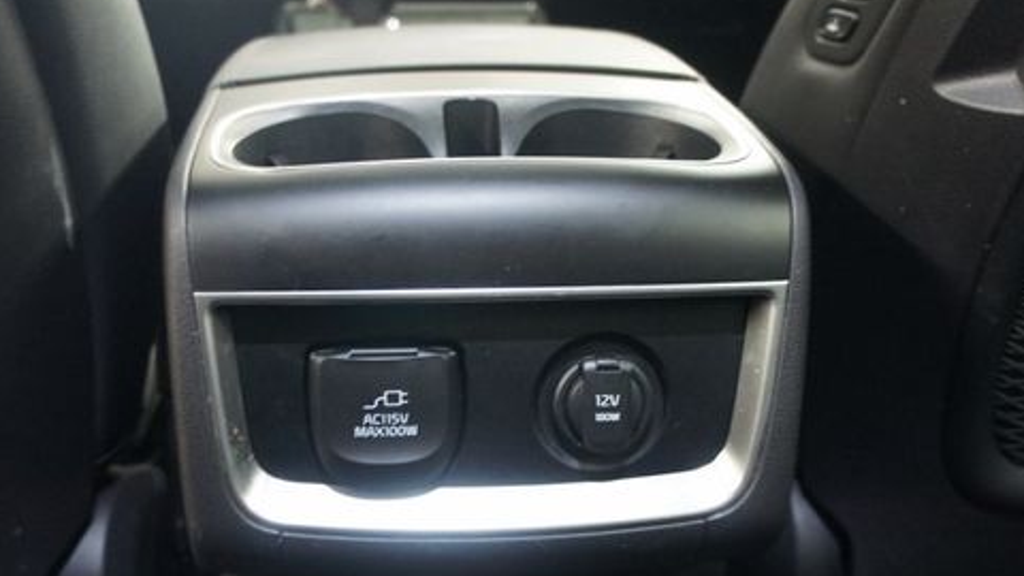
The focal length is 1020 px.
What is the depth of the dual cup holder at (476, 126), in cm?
41.0
